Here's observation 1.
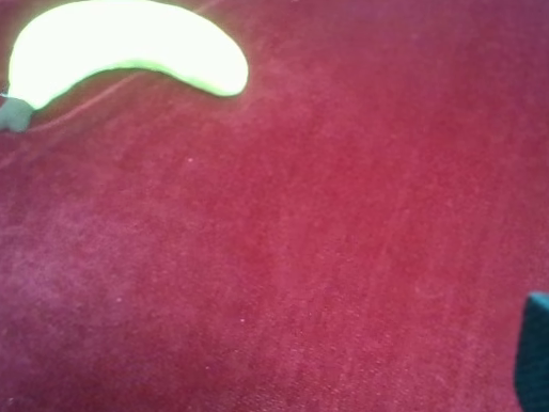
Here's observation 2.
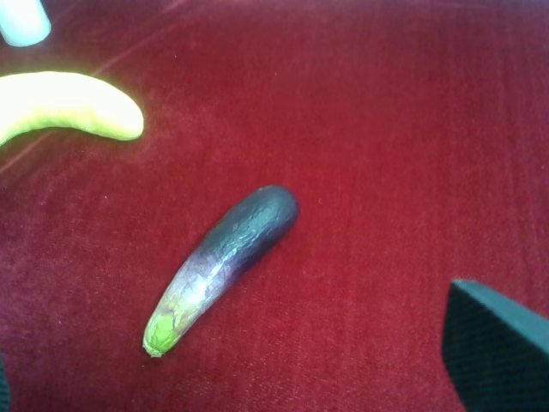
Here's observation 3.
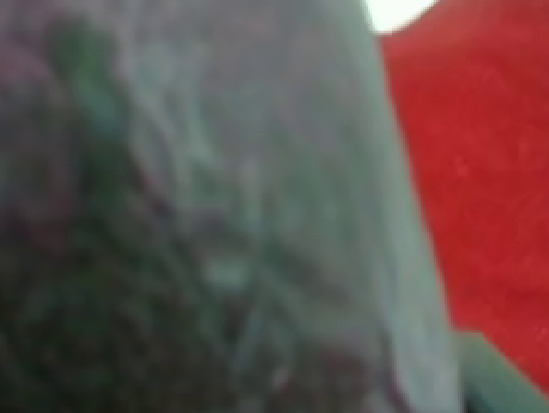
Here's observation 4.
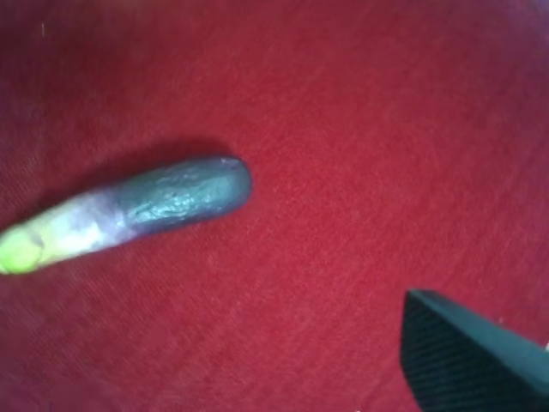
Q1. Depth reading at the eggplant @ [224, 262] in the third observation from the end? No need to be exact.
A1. Depth: 36 cm.

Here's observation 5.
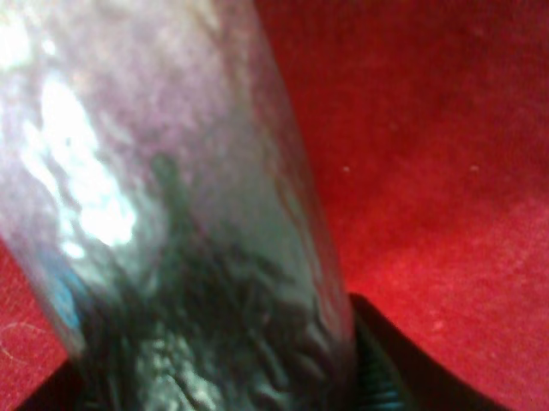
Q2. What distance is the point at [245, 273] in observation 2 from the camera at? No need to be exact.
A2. It's about 39 cm away.

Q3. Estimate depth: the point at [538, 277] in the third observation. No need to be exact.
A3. Somewhere near 38 cm.

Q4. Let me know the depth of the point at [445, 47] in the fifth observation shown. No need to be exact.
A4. Roughly 12 cm from the viewpoint.

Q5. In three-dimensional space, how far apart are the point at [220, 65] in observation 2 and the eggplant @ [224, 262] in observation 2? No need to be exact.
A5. 24 cm or so.

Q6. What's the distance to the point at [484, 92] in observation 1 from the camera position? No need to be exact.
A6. Its depth is about 47 cm.

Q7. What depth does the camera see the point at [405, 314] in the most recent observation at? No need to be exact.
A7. Roughly 17 cm.

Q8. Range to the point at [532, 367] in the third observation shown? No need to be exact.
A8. About 37 cm.

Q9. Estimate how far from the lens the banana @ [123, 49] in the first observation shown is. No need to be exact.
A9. Estimated at 49 cm.

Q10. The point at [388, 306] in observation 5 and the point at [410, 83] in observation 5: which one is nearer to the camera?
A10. It looks like the point at [410, 83] in observation 5 is nearer.

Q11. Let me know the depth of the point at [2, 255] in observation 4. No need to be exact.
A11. Estimated at 27 cm.

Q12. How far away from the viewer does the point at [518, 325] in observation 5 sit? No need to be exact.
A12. Depth: 19 cm.

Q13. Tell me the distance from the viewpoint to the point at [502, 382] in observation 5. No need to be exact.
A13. Roughly 21 cm from the viewpoint.

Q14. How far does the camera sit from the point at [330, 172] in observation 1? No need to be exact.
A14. 44 cm or so.

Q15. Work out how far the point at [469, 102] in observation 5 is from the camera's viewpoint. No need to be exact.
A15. Looks like 13 cm.

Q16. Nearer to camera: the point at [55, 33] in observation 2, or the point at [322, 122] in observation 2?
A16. That's the point at [322, 122] in observation 2.

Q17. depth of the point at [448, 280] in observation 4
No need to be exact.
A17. Roughly 37 cm.

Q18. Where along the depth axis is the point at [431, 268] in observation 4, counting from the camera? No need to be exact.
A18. Estimated at 37 cm.

